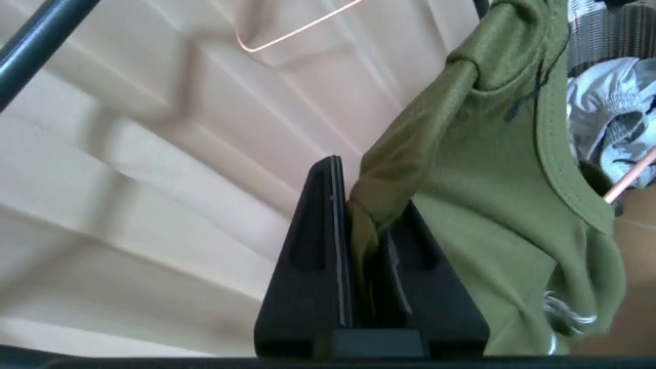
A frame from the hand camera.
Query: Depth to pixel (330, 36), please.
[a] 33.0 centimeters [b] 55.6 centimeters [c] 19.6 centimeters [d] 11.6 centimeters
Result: [b]
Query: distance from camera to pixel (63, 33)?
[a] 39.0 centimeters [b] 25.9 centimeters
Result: [b]
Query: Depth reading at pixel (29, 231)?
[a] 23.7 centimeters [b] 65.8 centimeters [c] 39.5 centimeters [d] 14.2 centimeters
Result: [c]
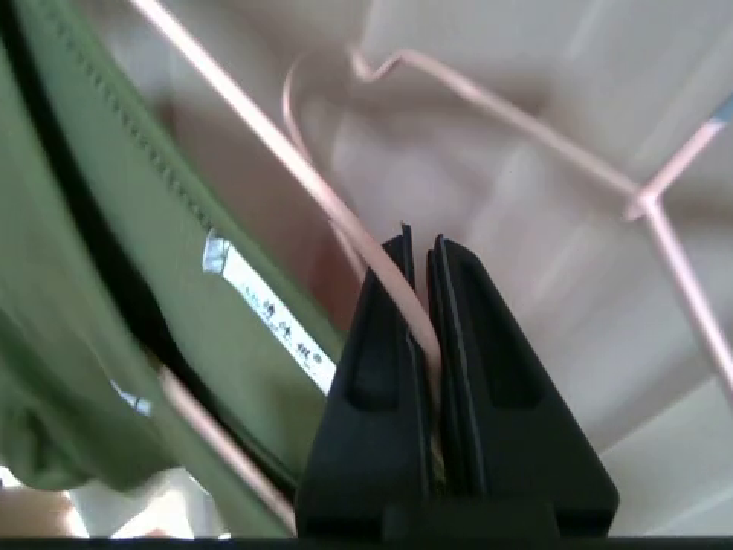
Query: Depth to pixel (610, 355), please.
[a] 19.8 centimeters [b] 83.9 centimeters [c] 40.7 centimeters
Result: [c]
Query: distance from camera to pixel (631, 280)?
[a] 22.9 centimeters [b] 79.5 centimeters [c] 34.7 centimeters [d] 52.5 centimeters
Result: [c]
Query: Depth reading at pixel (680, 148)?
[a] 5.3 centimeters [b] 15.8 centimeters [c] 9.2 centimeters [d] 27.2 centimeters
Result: [d]
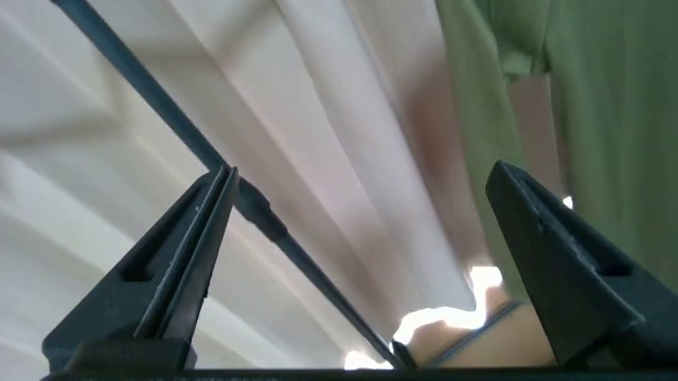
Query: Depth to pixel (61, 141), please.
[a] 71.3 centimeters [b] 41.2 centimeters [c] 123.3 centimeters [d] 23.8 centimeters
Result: [b]
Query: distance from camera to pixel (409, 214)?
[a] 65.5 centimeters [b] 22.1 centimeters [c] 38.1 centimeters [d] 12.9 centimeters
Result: [a]
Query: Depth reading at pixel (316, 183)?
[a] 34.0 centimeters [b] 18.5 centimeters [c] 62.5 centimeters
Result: [c]
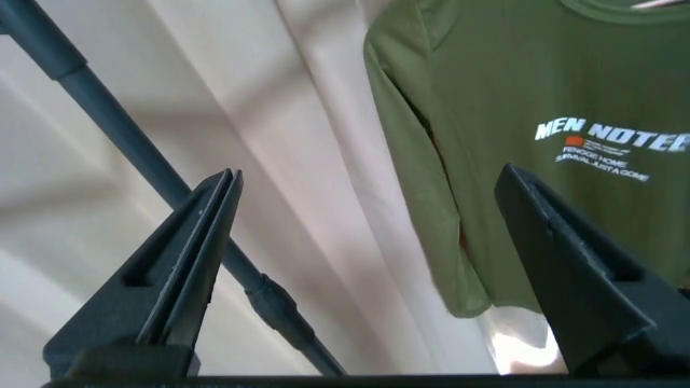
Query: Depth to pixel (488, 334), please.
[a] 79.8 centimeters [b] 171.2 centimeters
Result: [a]
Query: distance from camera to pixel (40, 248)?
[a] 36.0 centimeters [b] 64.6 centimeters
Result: [a]
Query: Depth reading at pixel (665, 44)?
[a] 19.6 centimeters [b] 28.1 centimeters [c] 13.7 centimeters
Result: [b]
